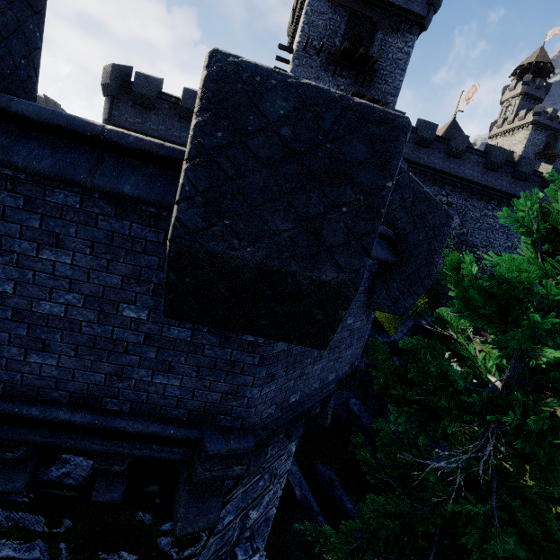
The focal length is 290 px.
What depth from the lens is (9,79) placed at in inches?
89.9

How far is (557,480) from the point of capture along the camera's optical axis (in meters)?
4.54

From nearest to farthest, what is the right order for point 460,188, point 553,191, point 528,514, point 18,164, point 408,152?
point 18,164 < point 528,514 < point 553,191 < point 408,152 < point 460,188

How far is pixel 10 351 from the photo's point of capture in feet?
8.29

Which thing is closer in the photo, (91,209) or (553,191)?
(91,209)

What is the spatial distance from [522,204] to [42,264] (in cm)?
685

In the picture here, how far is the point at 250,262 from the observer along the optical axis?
1.94 m

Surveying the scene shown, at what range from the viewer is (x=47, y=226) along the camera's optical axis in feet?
7.73

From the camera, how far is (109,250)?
2461mm

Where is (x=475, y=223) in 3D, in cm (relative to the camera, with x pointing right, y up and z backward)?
(1821, 527, -2695)

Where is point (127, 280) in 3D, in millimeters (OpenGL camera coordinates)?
(-1354, 0, -2531)

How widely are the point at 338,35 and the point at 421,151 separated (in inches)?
462

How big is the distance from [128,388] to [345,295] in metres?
2.24

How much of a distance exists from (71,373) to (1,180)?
1.72 metres

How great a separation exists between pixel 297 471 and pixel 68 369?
468 inches

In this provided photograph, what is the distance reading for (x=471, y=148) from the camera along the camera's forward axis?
24984mm

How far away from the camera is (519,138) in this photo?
5769 centimetres

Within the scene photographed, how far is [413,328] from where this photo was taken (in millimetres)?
14834

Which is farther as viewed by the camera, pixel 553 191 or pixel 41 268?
pixel 553 191

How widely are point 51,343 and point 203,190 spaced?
6.84 ft

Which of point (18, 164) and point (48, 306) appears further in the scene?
point (48, 306)

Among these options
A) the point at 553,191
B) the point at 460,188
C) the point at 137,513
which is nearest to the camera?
the point at 137,513

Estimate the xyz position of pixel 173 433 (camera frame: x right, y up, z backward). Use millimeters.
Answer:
(-1023, -1479, -2761)
